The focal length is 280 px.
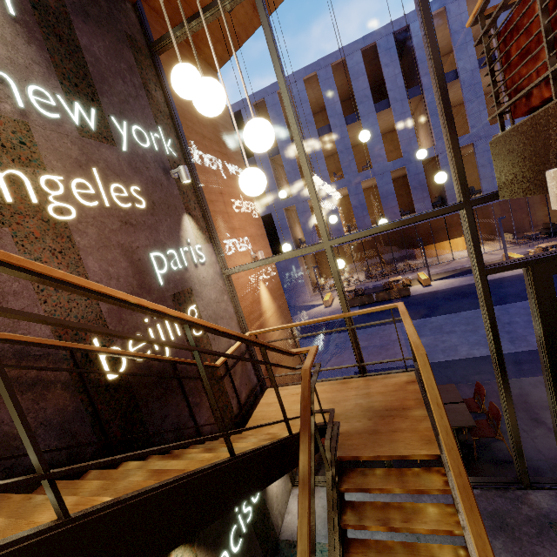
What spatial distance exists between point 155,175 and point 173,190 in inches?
14.7

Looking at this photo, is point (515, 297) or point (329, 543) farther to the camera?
point (515, 297)

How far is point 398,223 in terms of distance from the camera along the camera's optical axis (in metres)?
4.15

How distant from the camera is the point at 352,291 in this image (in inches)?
804

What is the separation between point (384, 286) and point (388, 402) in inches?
630

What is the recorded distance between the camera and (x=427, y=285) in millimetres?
17422

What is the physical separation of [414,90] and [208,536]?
23.3m

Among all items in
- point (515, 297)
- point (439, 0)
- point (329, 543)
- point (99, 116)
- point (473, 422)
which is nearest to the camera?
point (329, 543)

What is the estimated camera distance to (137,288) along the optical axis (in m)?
3.31

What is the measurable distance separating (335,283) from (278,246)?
25.4 metres

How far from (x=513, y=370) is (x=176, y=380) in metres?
8.97

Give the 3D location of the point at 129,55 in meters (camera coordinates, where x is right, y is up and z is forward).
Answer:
(-2.25, 3.37, 4.20)

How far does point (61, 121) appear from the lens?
115 inches

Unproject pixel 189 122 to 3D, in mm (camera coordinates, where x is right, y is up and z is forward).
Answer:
(-1729, 3028, 5398)

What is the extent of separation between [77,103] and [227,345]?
12.4ft

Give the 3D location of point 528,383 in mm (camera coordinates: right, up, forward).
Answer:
(5900, -2473, 6566)

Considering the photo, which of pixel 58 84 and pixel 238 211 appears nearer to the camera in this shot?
pixel 58 84

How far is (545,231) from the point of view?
64.2ft

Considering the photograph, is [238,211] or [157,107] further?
[238,211]

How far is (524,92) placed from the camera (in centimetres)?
216

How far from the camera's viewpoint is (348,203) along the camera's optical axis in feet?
88.1

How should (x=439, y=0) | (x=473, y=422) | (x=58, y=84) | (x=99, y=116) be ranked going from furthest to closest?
(x=439, y=0)
(x=473, y=422)
(x=99, y=116)
(x=58, y=84)

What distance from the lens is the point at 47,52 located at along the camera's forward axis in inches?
117
